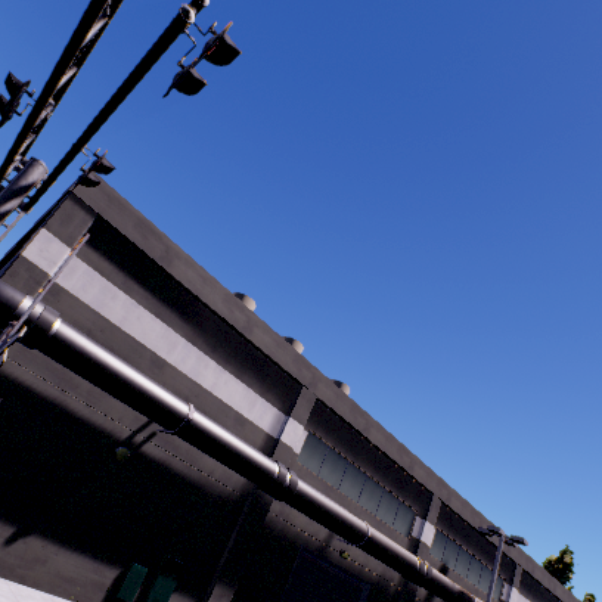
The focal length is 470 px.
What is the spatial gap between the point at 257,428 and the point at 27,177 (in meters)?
11.3

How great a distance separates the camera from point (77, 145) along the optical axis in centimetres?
820

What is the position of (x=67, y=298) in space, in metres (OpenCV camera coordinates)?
(-6.97, 0.01, 13.67)

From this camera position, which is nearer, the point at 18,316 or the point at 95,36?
the point at 95,36

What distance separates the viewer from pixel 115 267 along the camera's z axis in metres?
14.8

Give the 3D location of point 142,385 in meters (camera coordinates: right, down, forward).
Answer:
(-4.67, 2.55, 13.34)

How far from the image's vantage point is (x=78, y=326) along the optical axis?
542 inches

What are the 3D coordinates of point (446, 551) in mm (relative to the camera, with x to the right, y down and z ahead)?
(7980, 13974, 25366)

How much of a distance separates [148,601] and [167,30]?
1520cm

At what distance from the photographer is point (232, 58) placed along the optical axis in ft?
20.9

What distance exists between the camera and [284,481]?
16233 millimetres

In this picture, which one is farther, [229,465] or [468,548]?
[468,548]

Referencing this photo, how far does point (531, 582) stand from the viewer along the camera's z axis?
31.5 m

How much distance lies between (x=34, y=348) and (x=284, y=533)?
11727 mm

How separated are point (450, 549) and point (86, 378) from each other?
22.7 meters

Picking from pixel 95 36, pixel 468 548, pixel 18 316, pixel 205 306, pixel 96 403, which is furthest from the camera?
pixel 468 548

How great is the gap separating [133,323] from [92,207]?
375 cm

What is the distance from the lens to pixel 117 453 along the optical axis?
13.8 metres

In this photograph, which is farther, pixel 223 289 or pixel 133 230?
pixel 223 289

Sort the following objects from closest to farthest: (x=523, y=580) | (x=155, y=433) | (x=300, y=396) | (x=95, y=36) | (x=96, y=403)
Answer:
(x=95, y=36) → (x=96, y=403) → (x=155, y=433) → (x=300, y=396) → (x=523, y=580)

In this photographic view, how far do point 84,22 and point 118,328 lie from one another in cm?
1003

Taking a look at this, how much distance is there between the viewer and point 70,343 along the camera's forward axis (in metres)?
12.1

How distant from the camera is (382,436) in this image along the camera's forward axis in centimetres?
2227
